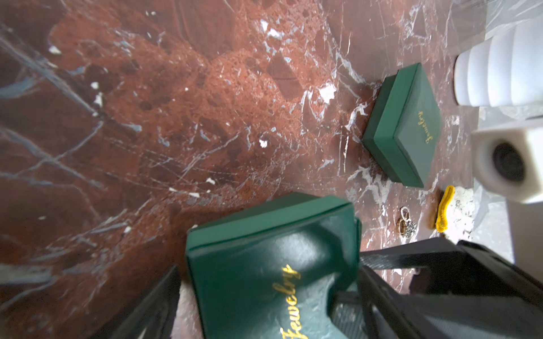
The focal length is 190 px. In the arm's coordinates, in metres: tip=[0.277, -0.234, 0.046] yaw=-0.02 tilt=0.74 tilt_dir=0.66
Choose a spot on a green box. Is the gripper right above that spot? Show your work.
Green box: at (270, 264)
Going straight down, the gripper lands at: (270, 276)
Gap right in the picture ~ -0.004 m
Gap up in the picture ~ 0.009 m
Picture right, in the arm's axes = (cos(yaw), sin(yaw)) = (cos(-0.02), sin(-0.02)) = (1.000, -0.020)
Picture up, in the arm's axes = (-sin(yaw), cos(yaw)) = (0.020, 1.000)
Move = gap right * picture right + gap up * picture up = -0.004 * (1.000, -0.020) + 0.009 * (0.020, 1.000) = (-0.004, 0.009) m
Target = tip + move = (0.277, -0.234) + (-0.004, 0.009) = (0.273, -0.225) m
Length of the move = sqrt((-0.004)**2 + 0.009**2) = 0.010 m
Lined up (within 0.02 m)? 0.010 < 0.02, so yes
